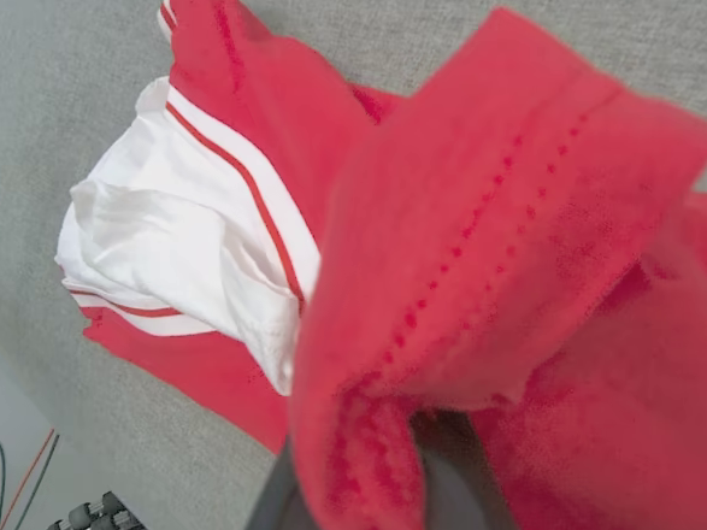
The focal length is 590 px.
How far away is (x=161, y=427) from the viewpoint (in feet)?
0.887

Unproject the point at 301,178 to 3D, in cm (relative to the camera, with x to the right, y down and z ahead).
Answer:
(-1.8, -2.9, 20.2)

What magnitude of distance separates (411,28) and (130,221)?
5.19 inches

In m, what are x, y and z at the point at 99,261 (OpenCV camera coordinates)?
(-0.103, -0.001, 0.241)

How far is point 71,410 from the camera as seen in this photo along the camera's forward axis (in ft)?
1.052

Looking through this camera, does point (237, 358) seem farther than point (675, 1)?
Yes

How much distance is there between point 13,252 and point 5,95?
11.8 cm

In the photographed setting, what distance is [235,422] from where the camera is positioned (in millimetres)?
231

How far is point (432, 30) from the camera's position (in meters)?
0.214

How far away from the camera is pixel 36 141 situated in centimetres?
37.4

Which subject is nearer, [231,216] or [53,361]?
[231,216]

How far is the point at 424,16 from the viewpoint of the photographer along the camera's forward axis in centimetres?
21.7

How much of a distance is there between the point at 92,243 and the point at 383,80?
13.4cm

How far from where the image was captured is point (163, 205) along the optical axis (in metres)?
0.233

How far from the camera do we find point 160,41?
0.309m

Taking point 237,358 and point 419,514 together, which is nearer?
point 419,514

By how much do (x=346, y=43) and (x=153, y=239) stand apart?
0.107 metres

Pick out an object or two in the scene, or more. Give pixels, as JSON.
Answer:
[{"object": "garment", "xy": [557, 339]}]
